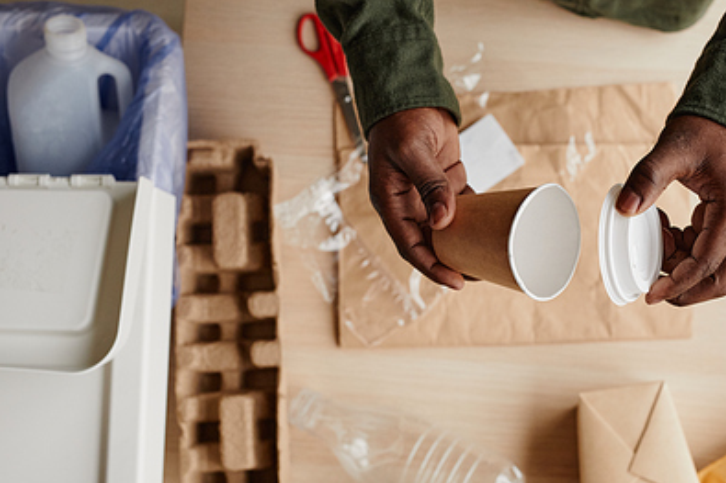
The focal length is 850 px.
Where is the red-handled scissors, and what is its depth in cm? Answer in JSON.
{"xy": [333, 74], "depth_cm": 77.5}
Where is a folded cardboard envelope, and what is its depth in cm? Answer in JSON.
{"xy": [552, 155], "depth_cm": 77.9}
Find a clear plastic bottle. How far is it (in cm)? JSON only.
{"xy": [418, 467], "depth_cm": 75.2}
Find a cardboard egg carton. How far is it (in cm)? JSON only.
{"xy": [228, 335], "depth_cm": 73.9}
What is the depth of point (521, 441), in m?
0.746
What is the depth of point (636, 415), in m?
0.707
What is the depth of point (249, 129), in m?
0.777
